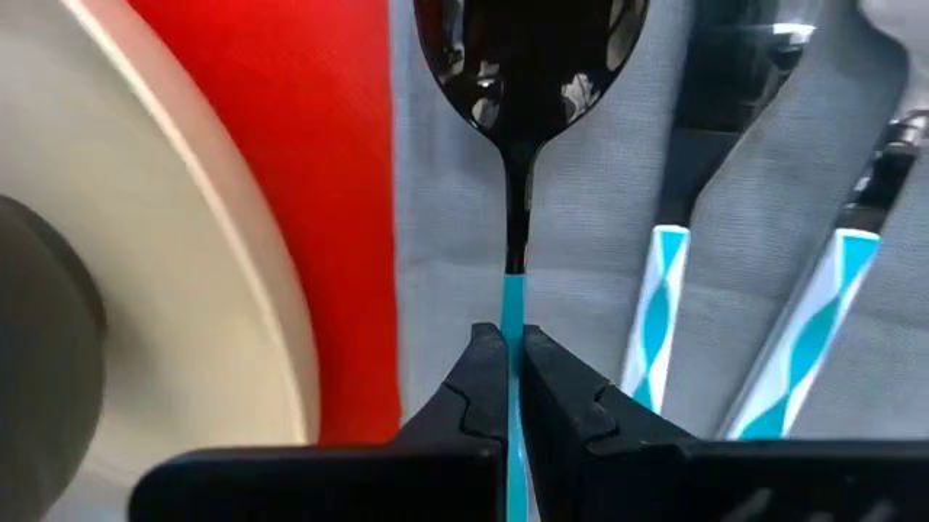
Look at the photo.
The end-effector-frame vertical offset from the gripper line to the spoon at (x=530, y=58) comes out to 2.4 inches up.
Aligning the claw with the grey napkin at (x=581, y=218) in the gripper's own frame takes 0.5 inches to the right and 1.1 inches up.
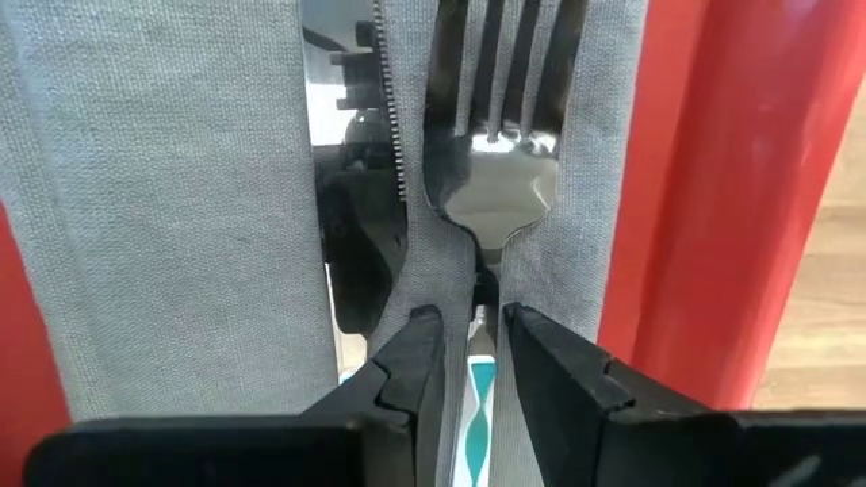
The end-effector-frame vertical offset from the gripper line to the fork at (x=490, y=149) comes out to 1.6 inches up.
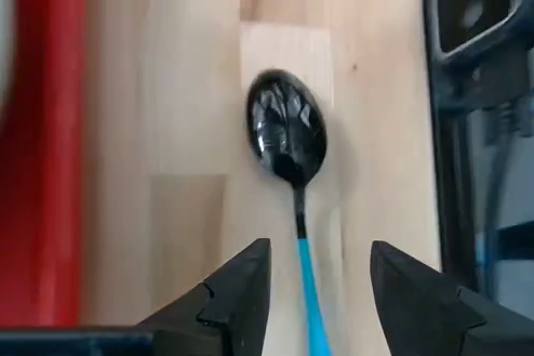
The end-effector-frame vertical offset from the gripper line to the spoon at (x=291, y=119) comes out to 1.3 inches up.
